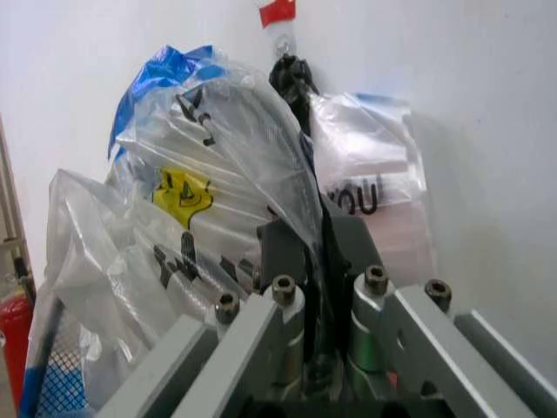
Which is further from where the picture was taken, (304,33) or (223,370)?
(304,33)

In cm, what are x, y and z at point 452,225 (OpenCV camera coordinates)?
(23.9, 1.5, 38.2)

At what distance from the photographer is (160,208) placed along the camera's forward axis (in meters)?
0.168

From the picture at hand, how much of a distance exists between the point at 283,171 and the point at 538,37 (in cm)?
39.9

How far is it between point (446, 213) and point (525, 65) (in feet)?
0.519

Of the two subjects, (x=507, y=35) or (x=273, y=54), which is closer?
(x=507, y=35)

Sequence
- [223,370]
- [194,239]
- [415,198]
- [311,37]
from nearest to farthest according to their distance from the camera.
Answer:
[223,370] < [194,239] < [415,198] < [311,37]

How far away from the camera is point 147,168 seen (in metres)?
0.177

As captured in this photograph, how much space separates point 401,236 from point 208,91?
288 millimetres

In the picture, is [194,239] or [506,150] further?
[506,150]

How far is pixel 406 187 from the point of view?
347 mm

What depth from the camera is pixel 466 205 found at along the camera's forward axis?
1.228 ft

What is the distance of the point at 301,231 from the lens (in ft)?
0.372

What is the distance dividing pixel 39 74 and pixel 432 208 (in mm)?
857

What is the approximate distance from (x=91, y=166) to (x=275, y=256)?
0.673 metres

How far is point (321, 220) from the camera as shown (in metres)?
0.118

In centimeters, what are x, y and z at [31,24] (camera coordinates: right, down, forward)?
(-57.3, -32.6, 65.5)

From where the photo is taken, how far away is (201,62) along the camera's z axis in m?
0.170

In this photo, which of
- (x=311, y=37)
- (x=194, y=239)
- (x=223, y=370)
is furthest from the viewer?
(x=311, y=37)

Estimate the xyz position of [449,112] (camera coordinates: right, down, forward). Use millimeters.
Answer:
(229, -97, 373)

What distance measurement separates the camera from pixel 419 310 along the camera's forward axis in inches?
2.88

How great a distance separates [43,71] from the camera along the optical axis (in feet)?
2.152

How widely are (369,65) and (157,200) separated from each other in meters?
0.346
